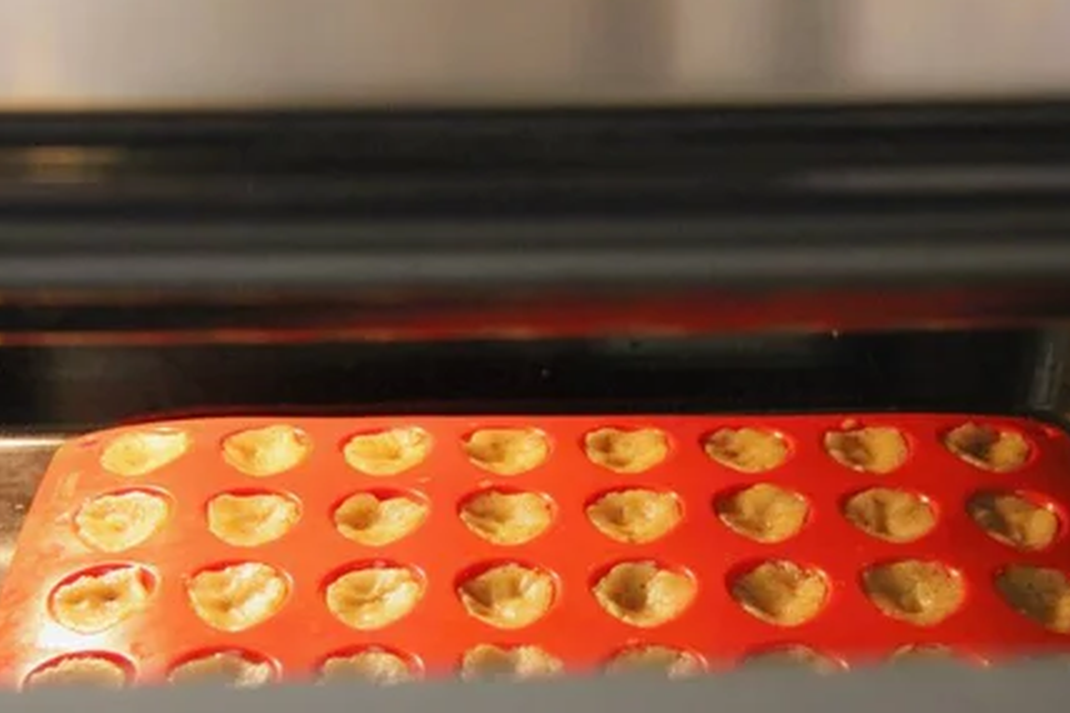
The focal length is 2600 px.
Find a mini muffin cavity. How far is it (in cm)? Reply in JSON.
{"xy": [643, 594], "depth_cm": 75.3}
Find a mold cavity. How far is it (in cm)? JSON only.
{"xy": [81, 671], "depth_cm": 72.9}
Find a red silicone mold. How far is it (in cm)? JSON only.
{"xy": [556, 554], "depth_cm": 76.3}
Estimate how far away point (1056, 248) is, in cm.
57.0
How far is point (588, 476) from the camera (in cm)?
79.1
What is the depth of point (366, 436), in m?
0.800
